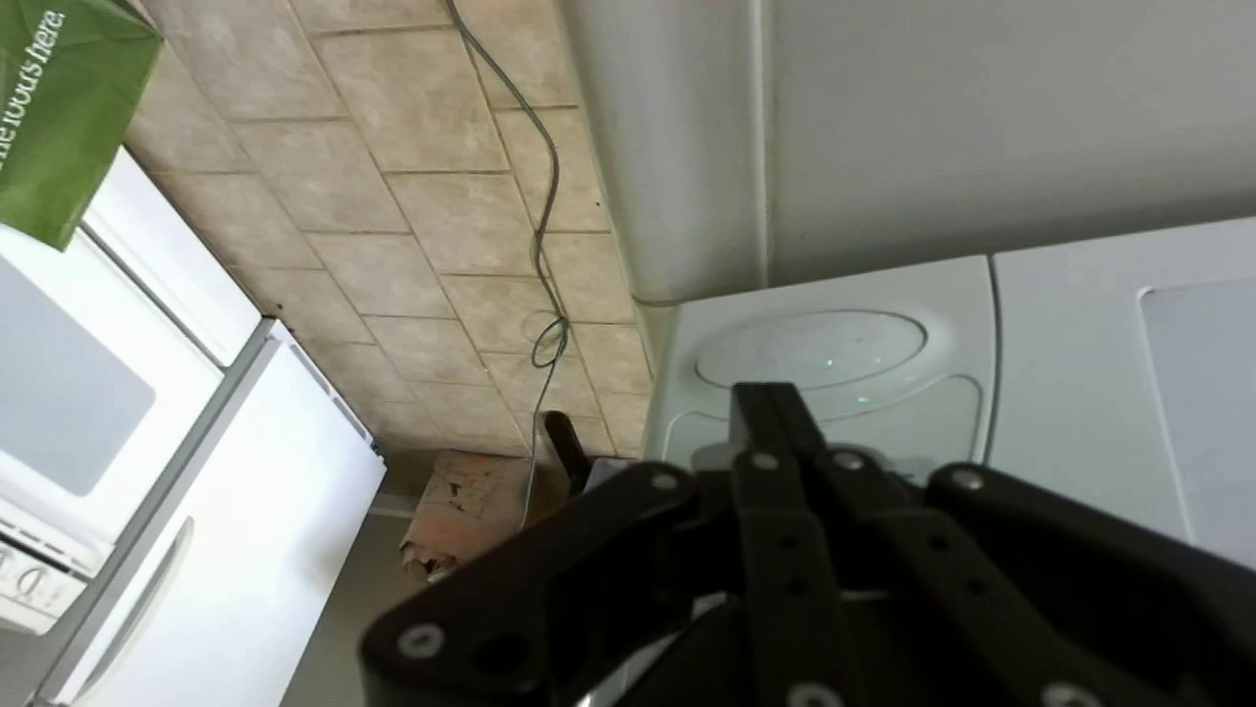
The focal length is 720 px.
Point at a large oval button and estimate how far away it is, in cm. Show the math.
Location: (812, 350)
Endpoints: (697, 367), (924, 334)
Apparent size = sqrt((924 - 697)^2 + (367 - 334)^2) = 229 px
True size: about 6.3 cm
Distance from the camera = focal length * true size / apparent size = 720 * 6.3 / 229 = 19.8 cm
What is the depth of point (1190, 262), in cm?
17.8
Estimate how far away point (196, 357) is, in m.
1.880
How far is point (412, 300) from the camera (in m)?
1.949
